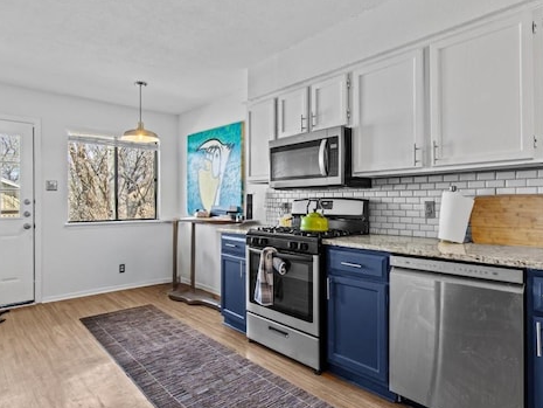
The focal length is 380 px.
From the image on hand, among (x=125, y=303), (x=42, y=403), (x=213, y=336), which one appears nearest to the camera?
(x=42, y=403)

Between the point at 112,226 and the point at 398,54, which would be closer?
the point at 398,54

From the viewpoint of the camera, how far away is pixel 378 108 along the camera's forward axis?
265 centimetres

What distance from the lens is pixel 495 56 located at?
2.11 metres

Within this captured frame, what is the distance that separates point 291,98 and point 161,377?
2.34 m

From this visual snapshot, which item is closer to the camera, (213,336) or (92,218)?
(213,336)

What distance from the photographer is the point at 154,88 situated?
164 inches

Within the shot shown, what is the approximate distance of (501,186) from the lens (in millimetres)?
2369

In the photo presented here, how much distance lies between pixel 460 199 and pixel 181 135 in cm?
398

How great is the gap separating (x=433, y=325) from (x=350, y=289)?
54cm

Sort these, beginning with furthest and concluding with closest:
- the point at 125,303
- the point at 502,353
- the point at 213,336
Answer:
1. the point at 125,303
2. the point at 213,336
3. the point at 502,353

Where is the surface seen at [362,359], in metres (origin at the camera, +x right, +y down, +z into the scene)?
(0.55, 0.94, 2.38)

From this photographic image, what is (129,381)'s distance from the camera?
8.00 ft

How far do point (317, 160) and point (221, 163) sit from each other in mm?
1963

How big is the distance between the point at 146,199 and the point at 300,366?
11.1ft

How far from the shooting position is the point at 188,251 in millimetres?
5206

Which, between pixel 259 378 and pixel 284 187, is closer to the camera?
pixel 259 378

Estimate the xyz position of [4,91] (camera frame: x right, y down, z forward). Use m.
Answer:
(-2.88, -1.21, 3.89)

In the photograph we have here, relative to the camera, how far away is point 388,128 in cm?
260

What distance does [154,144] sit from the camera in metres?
5.22

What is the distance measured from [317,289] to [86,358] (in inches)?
70.1

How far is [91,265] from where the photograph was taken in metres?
4.56

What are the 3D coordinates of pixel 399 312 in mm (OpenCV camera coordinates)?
(705, 599, 2171)
